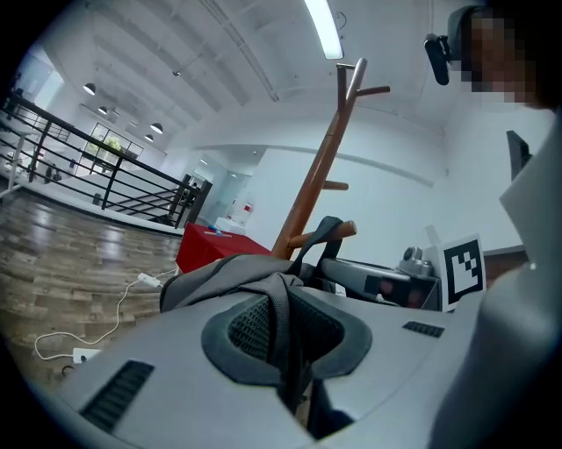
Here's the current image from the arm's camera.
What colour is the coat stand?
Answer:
Reddish brown
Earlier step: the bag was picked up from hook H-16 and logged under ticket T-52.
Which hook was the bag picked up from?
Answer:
The bag was picked up from hook H-16.
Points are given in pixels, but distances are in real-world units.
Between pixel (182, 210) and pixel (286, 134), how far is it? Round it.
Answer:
Approx. 2.5 m.
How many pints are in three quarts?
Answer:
There are six pints in three quarts.
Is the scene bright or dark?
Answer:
Bright
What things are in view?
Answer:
A wooden coat stand, grey bag, railing, power strips, marker and ceiling lights.
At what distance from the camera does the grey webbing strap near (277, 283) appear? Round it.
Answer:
Approx. 0.1 m.
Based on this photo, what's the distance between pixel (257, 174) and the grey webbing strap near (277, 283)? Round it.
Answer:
Approx. 2.0 m.
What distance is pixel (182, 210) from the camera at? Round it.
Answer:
Approx. 2.4 m.
